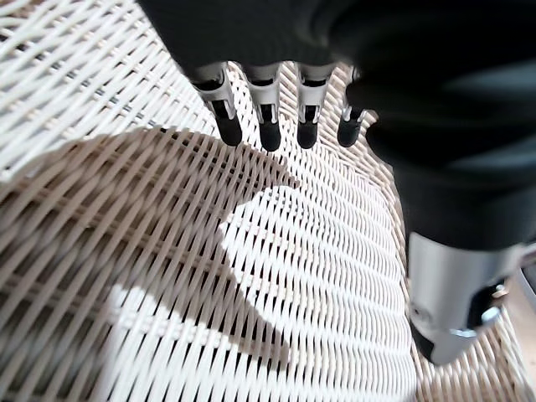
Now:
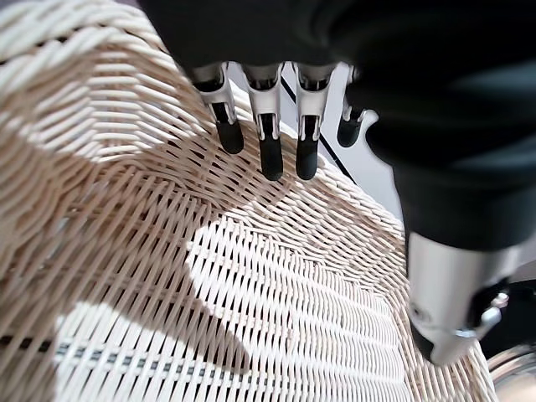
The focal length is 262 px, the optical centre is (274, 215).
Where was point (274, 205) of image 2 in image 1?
hidden
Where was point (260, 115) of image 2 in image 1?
on the gripper
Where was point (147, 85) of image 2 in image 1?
out of view
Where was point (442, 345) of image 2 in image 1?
on the gripper
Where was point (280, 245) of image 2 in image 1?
hidden
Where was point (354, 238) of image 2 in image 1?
hidden
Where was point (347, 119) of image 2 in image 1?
on the gripper
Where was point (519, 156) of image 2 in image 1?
on the gripper
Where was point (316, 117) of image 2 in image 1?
on the gripper
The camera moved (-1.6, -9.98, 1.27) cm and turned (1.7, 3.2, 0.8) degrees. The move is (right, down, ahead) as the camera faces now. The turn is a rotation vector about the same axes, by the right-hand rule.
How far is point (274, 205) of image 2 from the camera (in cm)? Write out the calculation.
In image 1: hidden, so can't triangulate
Depth by eye ≈ 17.5 cm
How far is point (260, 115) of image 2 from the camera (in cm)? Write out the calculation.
In image 1: it moves with the camera, so can't triangulate
Depth by eye ≈ 11.7 cm
